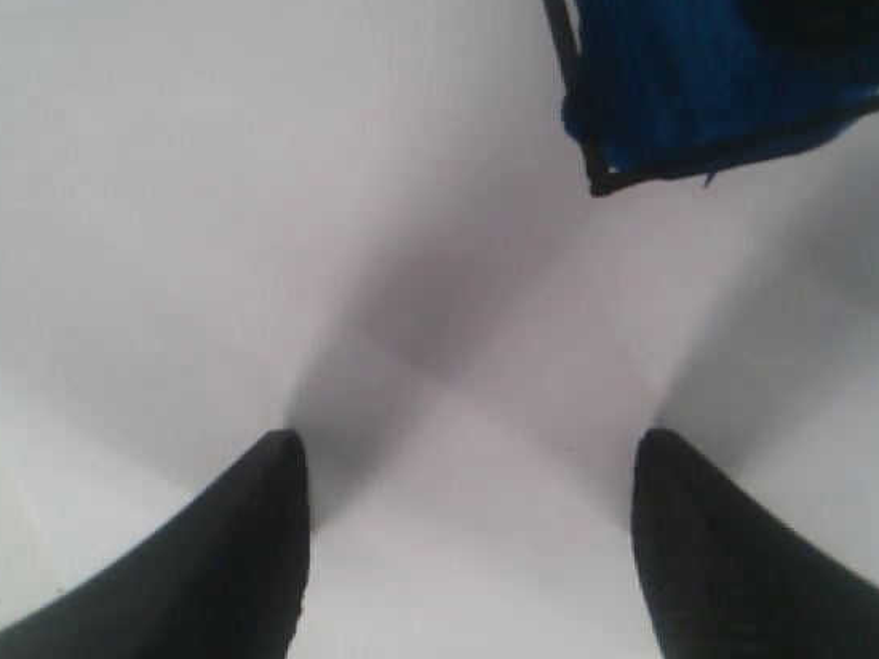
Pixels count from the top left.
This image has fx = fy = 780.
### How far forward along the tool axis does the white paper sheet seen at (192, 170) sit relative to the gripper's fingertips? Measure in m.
0.010 m

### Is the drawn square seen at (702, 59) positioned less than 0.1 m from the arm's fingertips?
yes

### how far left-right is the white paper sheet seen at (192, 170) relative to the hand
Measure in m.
left 0.040 m

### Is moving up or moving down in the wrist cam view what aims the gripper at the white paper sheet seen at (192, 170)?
up

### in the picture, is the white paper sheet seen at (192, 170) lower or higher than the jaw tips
higher

